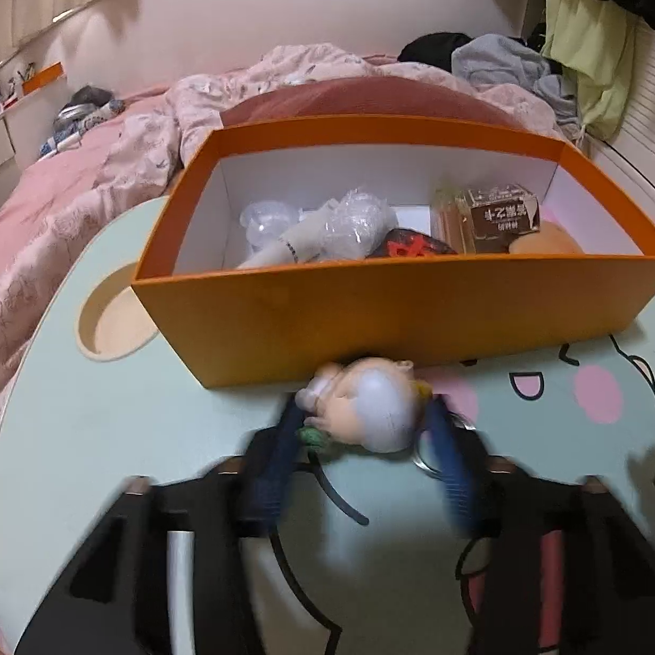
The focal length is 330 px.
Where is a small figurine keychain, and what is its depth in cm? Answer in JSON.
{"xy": [366, 403], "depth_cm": 9.8}
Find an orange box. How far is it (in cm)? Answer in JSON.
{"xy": [263, 324], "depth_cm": 10.1}
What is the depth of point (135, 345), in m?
0.138
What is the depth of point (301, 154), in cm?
17.4
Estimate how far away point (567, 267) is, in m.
0.096
